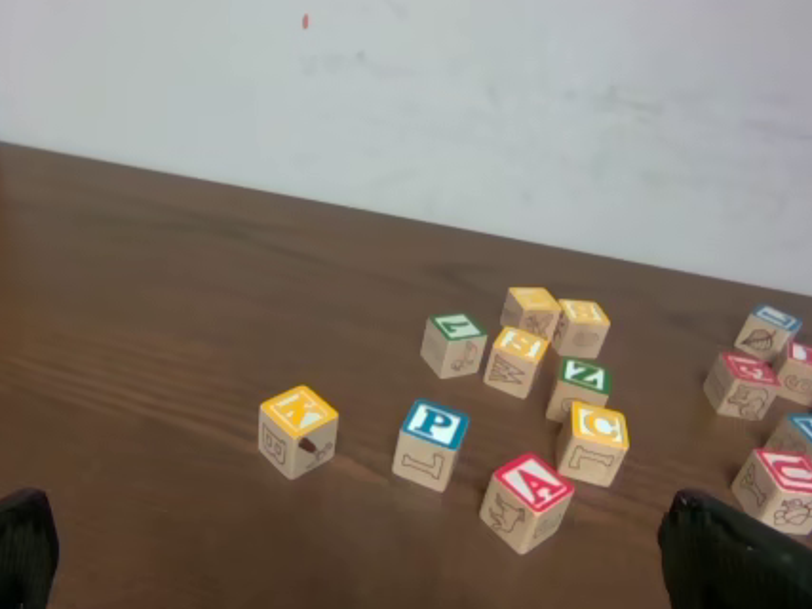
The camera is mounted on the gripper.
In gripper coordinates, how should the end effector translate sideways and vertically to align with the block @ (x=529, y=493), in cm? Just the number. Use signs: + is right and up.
(8.2, -13.3)

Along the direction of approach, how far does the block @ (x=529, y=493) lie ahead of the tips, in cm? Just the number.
15.0

